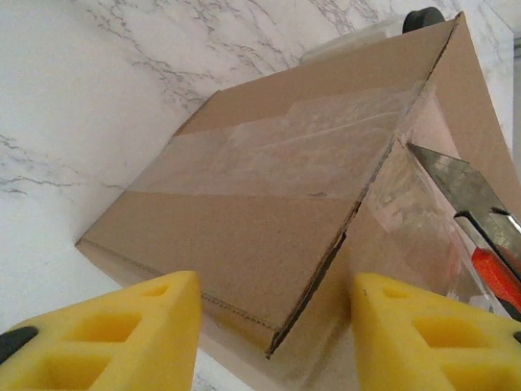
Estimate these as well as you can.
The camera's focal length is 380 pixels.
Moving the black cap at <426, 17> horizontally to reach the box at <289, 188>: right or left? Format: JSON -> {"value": "left"}
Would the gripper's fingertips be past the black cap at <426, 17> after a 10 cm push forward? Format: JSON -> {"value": false}
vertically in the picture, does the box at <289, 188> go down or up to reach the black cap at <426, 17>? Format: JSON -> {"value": "up"}
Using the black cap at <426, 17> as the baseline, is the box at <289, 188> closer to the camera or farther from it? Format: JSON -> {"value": "closer"}
